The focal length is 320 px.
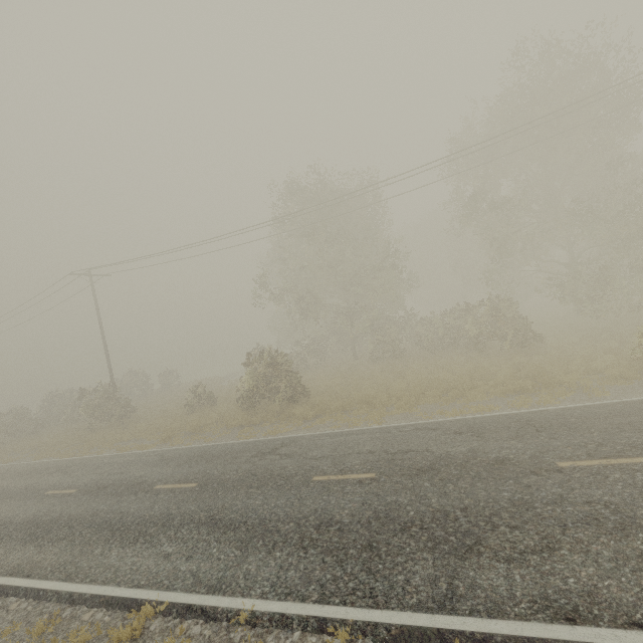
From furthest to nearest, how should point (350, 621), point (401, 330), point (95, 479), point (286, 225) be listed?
point (401, 330), point (286, 225), point (95, 479), point (350, 621)

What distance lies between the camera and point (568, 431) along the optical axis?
8.30 metres

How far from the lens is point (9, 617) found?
6.69 m

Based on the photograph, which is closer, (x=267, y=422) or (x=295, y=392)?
(x=267, y=422)

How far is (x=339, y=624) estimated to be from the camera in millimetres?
4766

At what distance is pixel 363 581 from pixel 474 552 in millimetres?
1912

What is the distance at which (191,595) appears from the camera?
19.5 feet

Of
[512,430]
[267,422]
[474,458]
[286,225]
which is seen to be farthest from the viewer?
[286,225]

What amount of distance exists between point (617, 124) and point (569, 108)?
259cm

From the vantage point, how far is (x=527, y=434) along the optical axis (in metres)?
8.62

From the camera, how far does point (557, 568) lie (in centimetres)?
473

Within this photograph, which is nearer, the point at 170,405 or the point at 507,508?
the point at 507,508

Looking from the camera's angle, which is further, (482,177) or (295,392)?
(482,177)

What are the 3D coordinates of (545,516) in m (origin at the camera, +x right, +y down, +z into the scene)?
(3.95, 3.45, 5.68)

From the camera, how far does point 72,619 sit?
6.22 m

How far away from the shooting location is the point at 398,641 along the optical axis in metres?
4.39

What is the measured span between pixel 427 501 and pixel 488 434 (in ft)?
11.4

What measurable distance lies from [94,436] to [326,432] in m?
17.3

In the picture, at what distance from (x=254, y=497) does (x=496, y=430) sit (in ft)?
23.2

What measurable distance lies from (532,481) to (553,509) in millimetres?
887

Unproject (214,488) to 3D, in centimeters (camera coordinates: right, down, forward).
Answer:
(-323, 505, 971)
